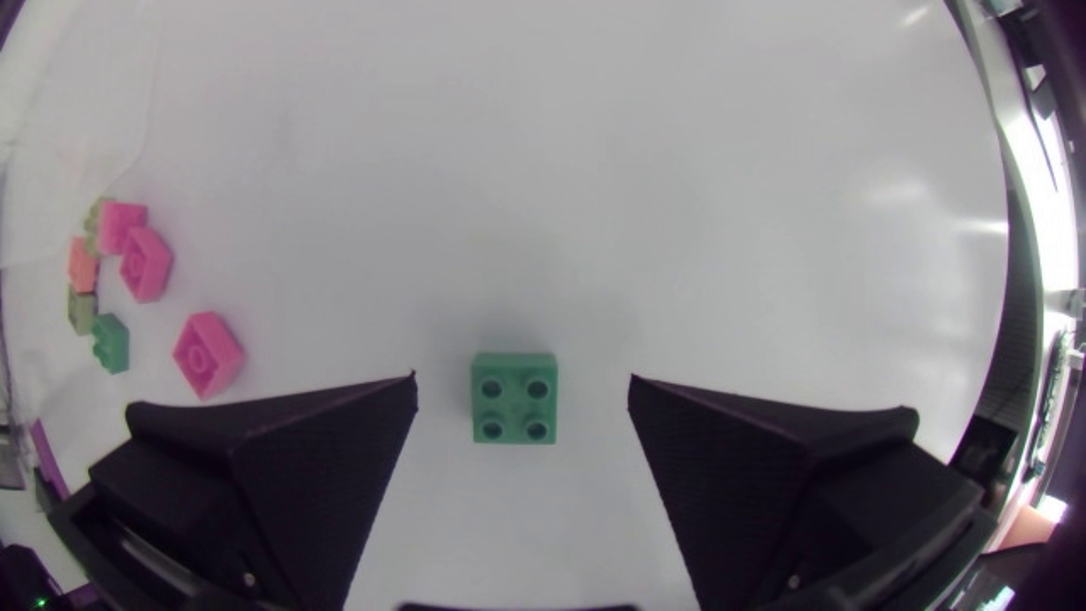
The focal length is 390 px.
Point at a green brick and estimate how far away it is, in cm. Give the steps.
Location: (515, 396)
Edges: (470, 397), (555, 397)
Size in pixels = 555 - 470 = 85 px
Actual size ≈ 3.1 cm
Depth = focal length * actual size / size in pixels = 390 * 3.1 / 85 = 14.2 cm
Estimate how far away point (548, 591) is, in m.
0.163
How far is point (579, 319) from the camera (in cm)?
15.2
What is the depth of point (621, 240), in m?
0.149
